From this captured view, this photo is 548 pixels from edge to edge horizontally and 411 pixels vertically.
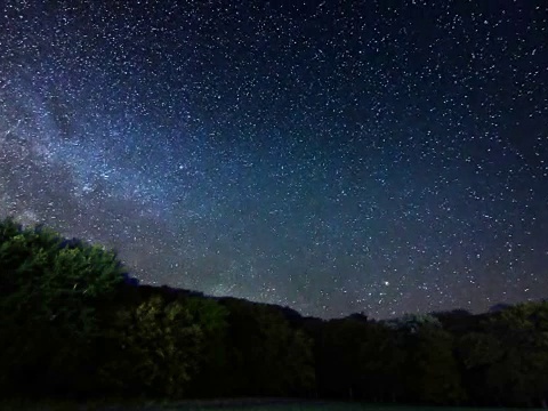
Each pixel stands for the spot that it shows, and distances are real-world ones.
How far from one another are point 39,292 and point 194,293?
55.0 feet

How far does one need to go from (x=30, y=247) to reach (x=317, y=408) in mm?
18803

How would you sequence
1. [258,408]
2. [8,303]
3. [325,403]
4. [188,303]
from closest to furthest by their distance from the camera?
[8,303] → [258,408] → [188,303] → [325,403]

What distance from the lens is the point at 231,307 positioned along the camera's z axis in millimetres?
39273

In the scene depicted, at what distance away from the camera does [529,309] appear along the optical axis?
40.8m

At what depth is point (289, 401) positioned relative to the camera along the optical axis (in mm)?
35200

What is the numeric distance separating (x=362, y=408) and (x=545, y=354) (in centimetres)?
1697

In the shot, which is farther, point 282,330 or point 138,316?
point 282,330

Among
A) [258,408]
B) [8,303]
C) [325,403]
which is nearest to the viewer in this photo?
[8,303]

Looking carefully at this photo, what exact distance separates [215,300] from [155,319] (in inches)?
269

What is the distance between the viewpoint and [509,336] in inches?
1571

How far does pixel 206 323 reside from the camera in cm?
3156

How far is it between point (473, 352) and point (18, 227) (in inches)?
1447

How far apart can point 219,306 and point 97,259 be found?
10097 mm

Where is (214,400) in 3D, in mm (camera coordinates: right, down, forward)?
(-3711, 12087, 29885)

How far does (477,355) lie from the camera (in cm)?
4095

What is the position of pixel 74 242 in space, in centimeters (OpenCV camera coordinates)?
(-1065, 199, 2597)

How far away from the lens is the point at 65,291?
77.5ft

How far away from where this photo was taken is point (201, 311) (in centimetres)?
3189

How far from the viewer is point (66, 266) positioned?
2401 centimetres

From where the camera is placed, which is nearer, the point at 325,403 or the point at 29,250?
the point at 29,250

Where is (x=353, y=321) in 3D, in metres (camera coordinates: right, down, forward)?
(8.22, 11.99, 49.38)

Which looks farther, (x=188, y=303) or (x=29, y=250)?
(x=188, y=303)
